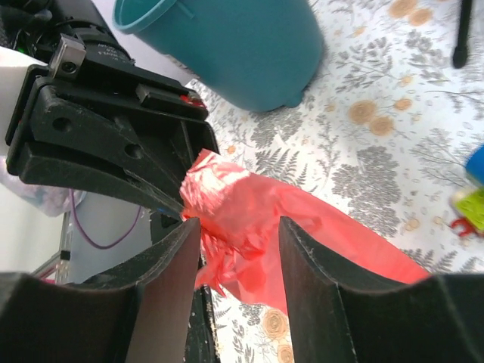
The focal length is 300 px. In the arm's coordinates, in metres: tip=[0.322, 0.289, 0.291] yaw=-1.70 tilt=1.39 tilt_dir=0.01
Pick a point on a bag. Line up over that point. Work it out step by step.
Bag: at (239, 204)
Going straight down, the gripper lands at: (264, 234)
Gap right in the picture ≈ -0.005 m
Gap up in the picture ≈ 0.013 m
Picture right, in the arm's axes = (cos(yaw), sin(yaw)) = (cos(-1.70), sin(-1.70)) = (-0.129, -0.992)
Picture up, in the arm's axes = (-sin(yaw), cos(yaw)) = (0.992, -0.129)
Move = gap right × picture right + gap up × picture up = -0.005 × (-0.129, -0.992) + 0.013 × (0.992, -0.129) = (0.014, 0.003) m
Goal = tip + move = (0.322, 0.289) + (0.014, 0.003) = (0.336, 0.292) m
Length of the move = √(0.014² + 0.003²) = 0.014 m
Lined up already (within 0.02 m)? 0.014 < 0.02, so yes
